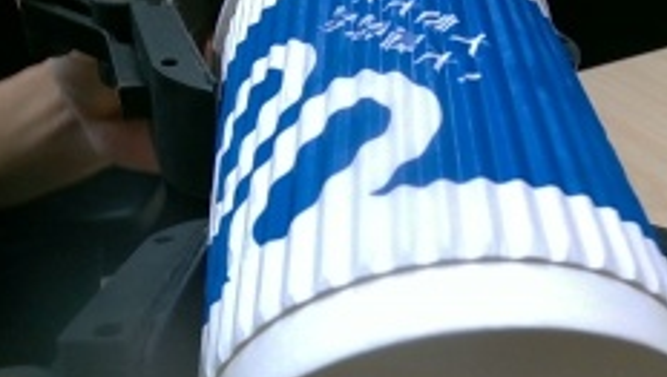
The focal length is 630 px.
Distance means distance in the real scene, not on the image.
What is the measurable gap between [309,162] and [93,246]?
0.335 m

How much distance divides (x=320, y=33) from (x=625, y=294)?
0.152 feet

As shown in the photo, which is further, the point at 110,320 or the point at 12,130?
the point at 12,130

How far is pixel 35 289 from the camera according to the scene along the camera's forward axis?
36.9 centimetres

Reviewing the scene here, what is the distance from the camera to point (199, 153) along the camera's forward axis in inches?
4.32

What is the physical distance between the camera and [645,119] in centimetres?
41.8

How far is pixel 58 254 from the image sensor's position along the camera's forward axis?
1.193 feet

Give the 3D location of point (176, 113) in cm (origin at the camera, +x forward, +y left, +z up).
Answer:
(10.6, 2.6, 1.2)

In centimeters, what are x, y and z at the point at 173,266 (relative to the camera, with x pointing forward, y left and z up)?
(7.7, 1.9, -1.0)

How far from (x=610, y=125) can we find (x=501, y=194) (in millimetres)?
410

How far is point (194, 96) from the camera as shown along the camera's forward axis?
0.342 feet

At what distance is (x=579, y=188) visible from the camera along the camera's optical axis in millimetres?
61

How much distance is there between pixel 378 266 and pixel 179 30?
0.077 meters

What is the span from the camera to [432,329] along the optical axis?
49 millimetres

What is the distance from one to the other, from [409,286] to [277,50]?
0.132 ft

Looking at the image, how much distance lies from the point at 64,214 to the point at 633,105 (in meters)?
0.386

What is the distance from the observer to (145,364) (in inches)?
2.46

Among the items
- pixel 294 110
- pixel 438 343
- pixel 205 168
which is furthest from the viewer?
pixel 205 168

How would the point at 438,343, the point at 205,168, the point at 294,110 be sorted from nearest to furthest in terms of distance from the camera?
the point at 438,343 → the point at 294,110 → the point at 205,168

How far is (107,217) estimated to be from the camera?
0.362 m

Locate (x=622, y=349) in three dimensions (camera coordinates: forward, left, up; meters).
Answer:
(0.052, -0.025, -0.014)

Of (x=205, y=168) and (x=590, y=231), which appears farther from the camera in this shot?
(x=205, y=168)

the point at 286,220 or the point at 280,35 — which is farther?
the point at 280,35
